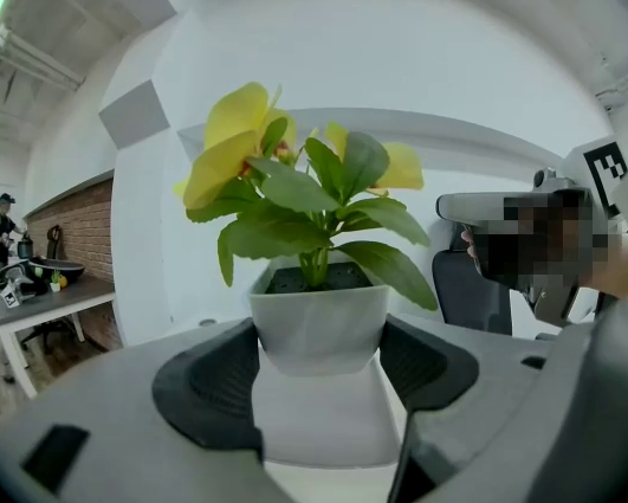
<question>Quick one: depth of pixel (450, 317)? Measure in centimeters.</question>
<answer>48.3 centimeters</answer>
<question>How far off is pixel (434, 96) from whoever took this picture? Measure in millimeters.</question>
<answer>440 millimeters</answer>
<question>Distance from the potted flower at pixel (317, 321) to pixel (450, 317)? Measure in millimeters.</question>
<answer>628 millimeters</answer>
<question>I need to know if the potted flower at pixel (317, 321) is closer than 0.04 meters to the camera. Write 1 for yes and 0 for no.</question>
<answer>0</answer>
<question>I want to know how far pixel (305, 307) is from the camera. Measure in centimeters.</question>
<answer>6.8 centimeters</answer>
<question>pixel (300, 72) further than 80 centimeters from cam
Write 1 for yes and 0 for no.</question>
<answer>0</answer>
